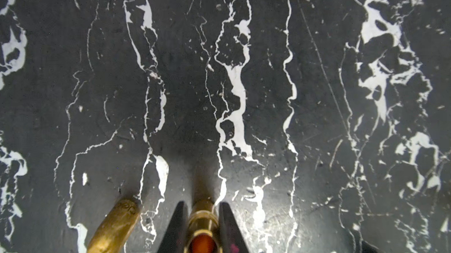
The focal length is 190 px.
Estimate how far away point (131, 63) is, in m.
0.13
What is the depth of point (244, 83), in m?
0.13
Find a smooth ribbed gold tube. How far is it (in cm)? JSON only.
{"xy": [113, 233], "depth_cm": 10.9}
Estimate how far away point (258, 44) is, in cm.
12.8
